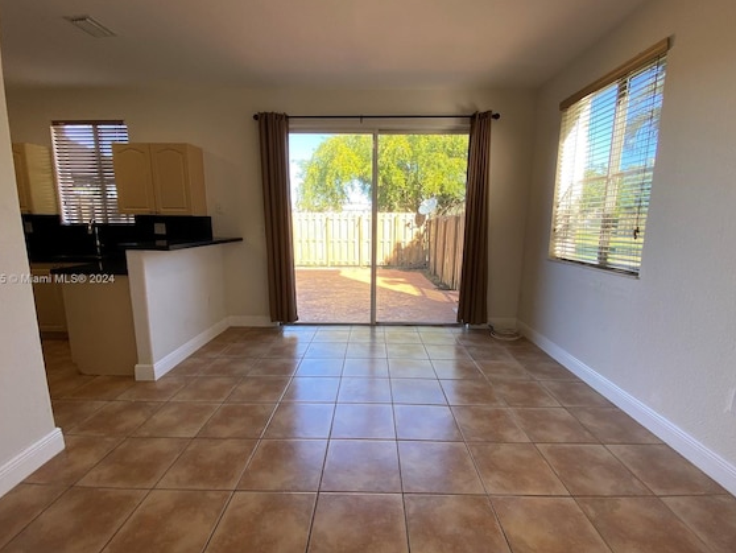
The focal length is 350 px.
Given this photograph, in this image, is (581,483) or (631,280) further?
(631,280)

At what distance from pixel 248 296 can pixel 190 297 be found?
2.75 feet

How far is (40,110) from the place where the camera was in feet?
12.1

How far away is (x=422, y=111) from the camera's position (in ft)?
11.9

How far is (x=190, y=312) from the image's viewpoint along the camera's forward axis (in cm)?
318

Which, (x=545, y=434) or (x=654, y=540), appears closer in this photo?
(x=654, y=540)

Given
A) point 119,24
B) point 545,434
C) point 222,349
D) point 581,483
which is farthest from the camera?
point 222,349

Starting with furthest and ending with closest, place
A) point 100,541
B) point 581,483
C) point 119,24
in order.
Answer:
1. point 119,24
2. point 581,483
3. point 100,541

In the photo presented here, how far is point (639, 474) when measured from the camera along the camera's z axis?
5.52 feet

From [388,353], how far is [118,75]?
364 cm

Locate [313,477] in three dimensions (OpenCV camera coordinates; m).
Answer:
(-0.26, 0.95, 1.65)

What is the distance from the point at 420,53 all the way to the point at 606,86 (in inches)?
54.4

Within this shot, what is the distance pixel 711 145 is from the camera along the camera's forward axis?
5.58 ft

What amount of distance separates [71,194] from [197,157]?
5.14 feet

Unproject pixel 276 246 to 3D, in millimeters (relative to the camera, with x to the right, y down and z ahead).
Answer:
(-984, -324, 3749)

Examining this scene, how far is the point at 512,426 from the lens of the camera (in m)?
2.07

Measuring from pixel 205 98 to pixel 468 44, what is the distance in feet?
8.67

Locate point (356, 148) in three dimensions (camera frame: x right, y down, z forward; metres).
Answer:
(-0.12, -1.39, 3.80)

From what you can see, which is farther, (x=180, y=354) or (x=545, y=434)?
(x=180, y=354)

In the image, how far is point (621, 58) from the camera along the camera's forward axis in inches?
92.6

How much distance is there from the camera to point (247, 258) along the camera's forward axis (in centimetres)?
391

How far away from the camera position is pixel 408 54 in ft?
9.27

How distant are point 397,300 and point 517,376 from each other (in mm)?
2389
